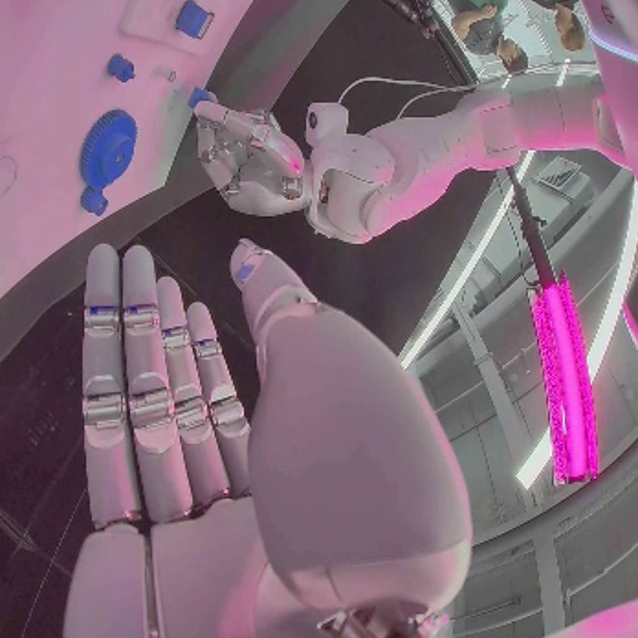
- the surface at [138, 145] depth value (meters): 0.20
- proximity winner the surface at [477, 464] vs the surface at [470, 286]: surface at [477, 464]
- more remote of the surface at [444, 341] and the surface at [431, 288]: surface at [444, 341]
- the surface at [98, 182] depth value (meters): 0.14
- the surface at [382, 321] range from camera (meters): 1.21
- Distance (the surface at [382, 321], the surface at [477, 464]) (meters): 2.20
